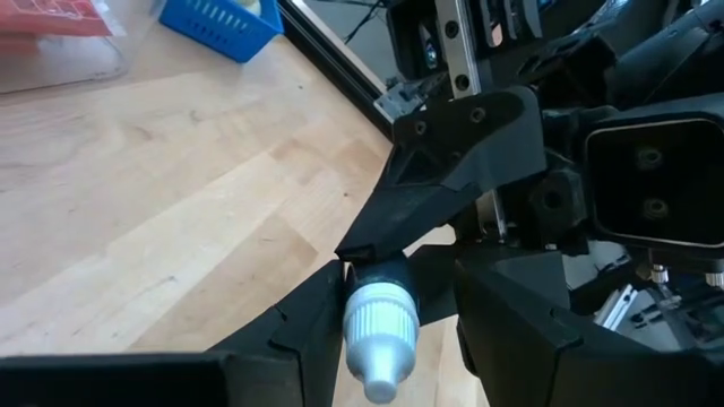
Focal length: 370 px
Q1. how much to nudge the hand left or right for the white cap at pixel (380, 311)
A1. 6 mm left

